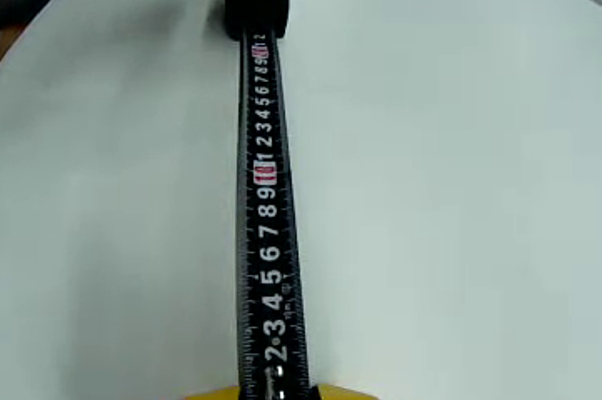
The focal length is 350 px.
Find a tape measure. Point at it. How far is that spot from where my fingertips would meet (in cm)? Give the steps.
Where the fingertips would meet: pixel (296, 382), depth: about 12.5 cm
Tape measure: pixel (272, 352), depth: about 11.6 cm
Ahead = object depth - fingertip depth = 11.6 - 12.5 = -0.9 cm
Right of the fingertips: about -0.9 cm
Down from the fingertips: about -1.6 cm
Total distance = sqrt(ahead^2 + right^2 + down^2) = sqrt((-0.9)^2 + (-0.9)^2 + (-1.6)^2) = 2.0 cm
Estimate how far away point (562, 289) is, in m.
0.14
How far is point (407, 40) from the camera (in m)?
0.23
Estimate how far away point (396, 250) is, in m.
0.16
